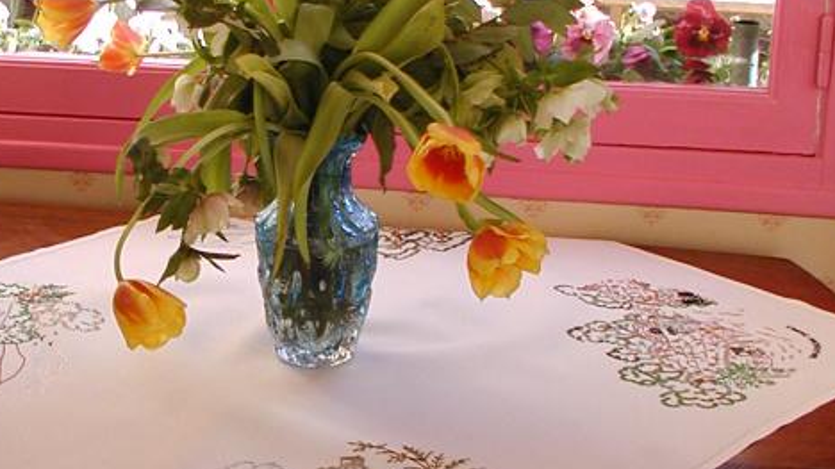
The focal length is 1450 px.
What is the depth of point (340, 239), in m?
1.368
